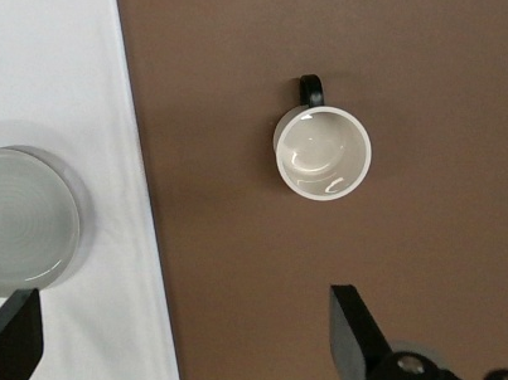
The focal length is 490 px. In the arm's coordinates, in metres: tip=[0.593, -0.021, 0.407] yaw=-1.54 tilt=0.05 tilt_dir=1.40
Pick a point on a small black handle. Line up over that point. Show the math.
Small black handle: pixel (311, 91)
Spot straight below the gripper: (221, 131)
Offset right in the image ≈ 0.097 m
Offset up in the image ≈ 0.049 m
Image right, in the arm's axes = (cos(yaw), sin(yaw)) = (cos(-1.54), sin(-1.54)) = (0.031, -1.000)
Image up, in the arm's axes = (-sin(yaw), cos(yaw)) = (1.000, 0.031)
Move = offset right × image right + offset up × image up = 0.097 × (0.031, -1.000) + 0.049 × (1.000, 0.031) = (0.052, -0.095) m
Goal = tip + move = (0.593, -0.021) + (0.052, -0.095) = (0.645, -0.116) m
Length of the move = √(0.052² + (-0.095)²) = 0.108 m
Lined up to begin with (within 0.02 m)? 0.108 ≥ 0.02, so no
